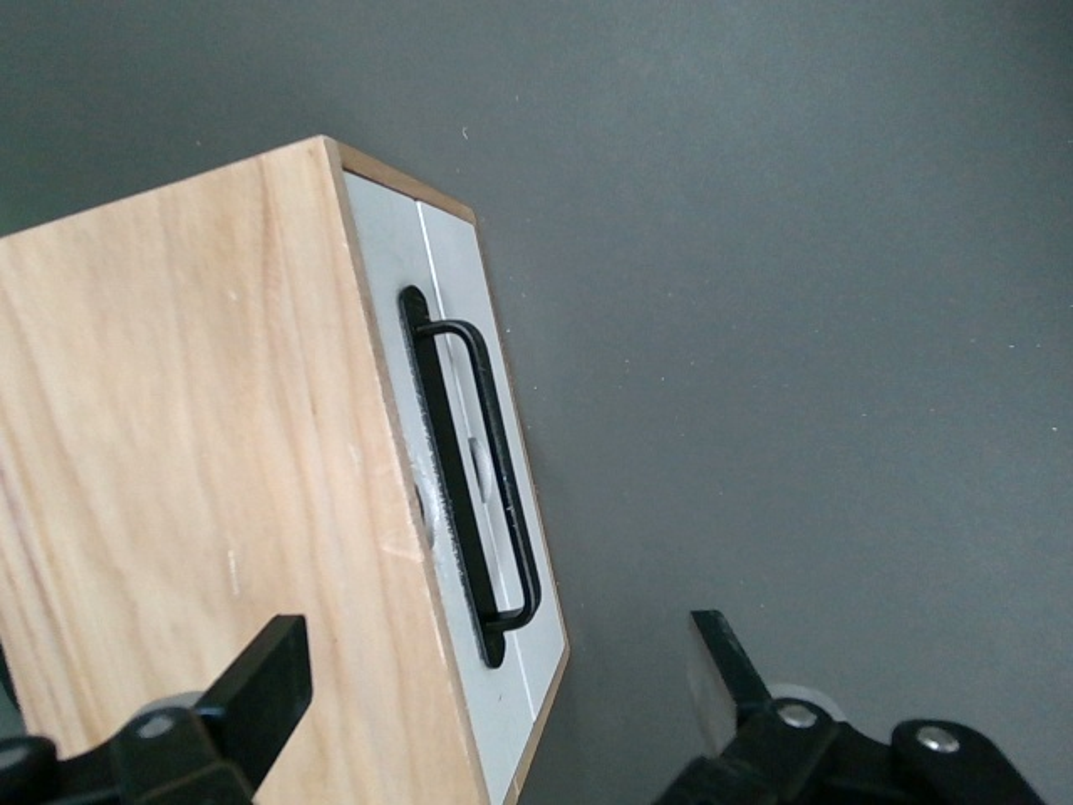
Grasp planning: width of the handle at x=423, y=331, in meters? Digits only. 0.04
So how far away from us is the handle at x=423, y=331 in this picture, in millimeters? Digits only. 326
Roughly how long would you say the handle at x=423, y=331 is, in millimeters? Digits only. 166
